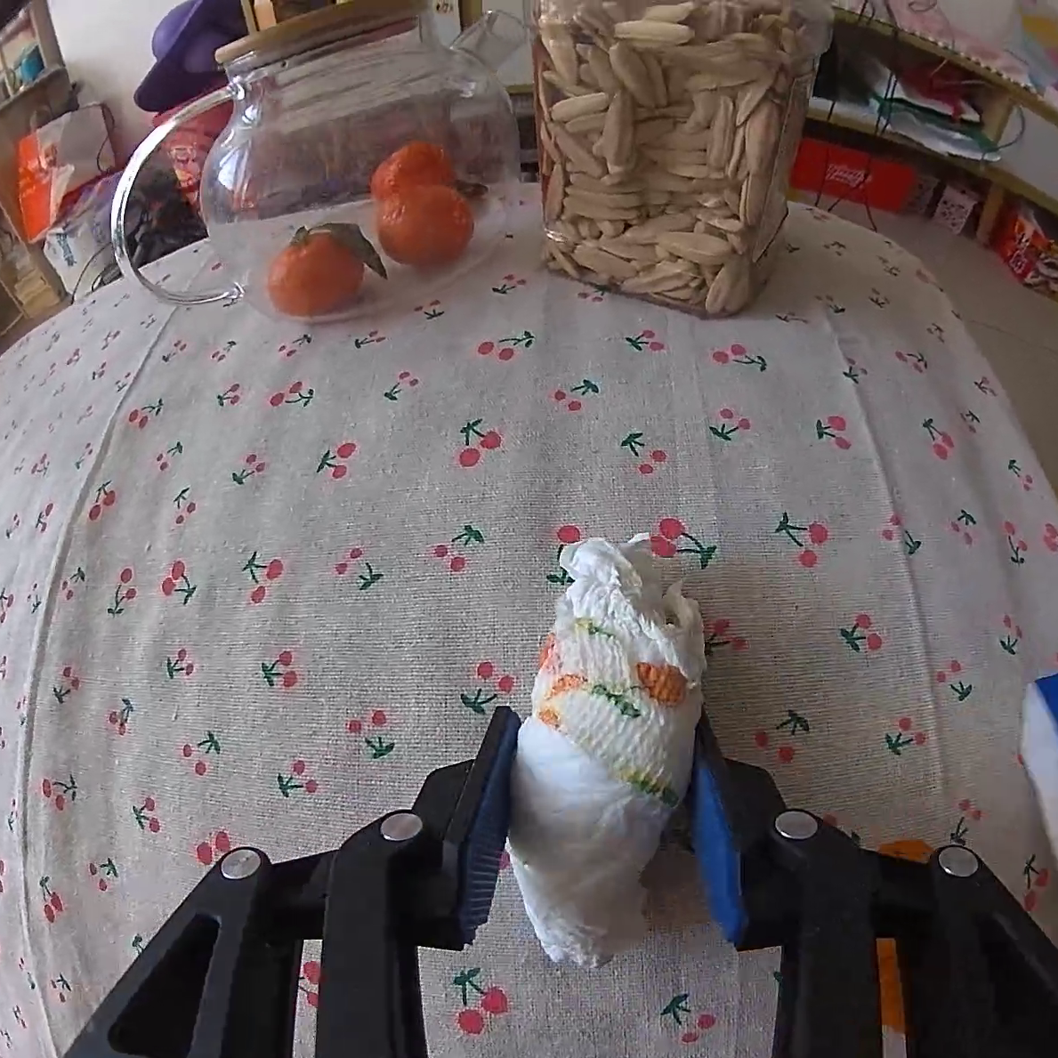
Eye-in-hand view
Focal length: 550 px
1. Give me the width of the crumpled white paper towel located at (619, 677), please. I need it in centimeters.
3.4
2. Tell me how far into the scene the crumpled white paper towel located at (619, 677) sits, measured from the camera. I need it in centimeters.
9.8
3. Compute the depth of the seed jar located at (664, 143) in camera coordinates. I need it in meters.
0.131
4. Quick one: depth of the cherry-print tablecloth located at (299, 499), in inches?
5.9
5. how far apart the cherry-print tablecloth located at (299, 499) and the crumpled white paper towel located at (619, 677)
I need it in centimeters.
11.8
